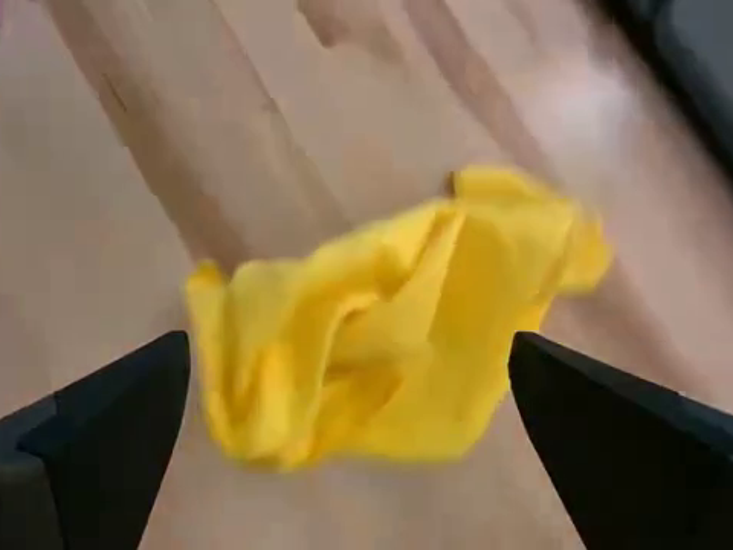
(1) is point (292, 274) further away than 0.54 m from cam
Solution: nope
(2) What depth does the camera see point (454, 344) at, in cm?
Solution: The depth is 28.4 cm.
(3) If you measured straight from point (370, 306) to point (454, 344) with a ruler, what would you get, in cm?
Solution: My estimate is 6.0 cm.
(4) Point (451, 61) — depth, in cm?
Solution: I'd estimate 33.9 cm.
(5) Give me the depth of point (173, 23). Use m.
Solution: The depth is 0.297 m.
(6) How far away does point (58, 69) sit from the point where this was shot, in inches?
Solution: It's about 10.9 in away.
